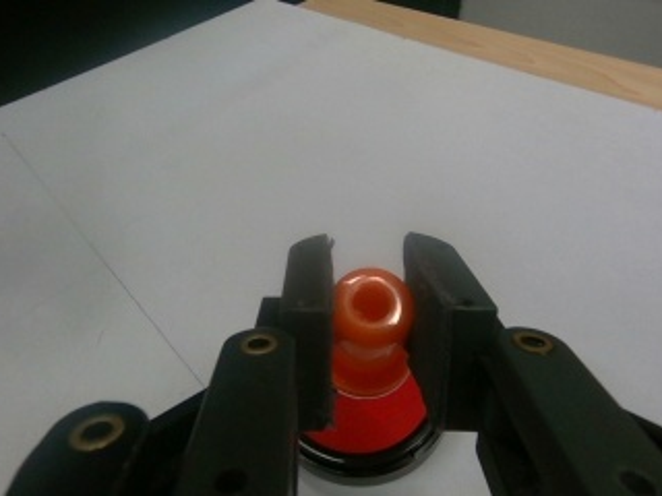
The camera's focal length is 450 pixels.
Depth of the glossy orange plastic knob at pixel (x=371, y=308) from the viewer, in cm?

9.3 cm.

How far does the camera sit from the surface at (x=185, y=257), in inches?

9.1 in.

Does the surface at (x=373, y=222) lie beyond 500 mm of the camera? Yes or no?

No.

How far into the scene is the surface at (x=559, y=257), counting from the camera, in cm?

20.7 cm.

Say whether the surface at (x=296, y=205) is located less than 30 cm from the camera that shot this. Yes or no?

Yes.

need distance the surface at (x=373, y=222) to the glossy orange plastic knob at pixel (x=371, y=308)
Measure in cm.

14.5 cm.

